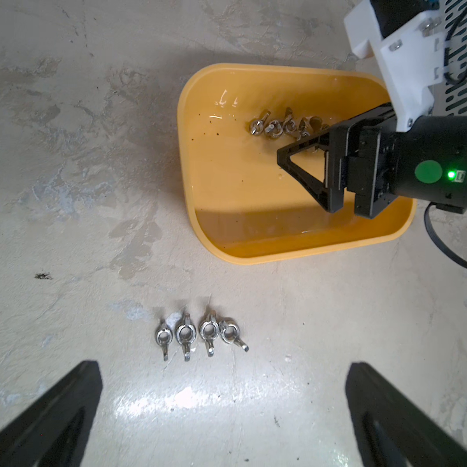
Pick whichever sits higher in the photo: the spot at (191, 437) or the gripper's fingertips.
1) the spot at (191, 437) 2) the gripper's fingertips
2)
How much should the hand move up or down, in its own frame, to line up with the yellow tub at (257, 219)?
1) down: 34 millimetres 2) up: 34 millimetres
1)
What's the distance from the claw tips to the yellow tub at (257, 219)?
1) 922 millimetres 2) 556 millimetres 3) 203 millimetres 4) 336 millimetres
3)
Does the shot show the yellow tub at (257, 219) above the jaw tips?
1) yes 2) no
1)
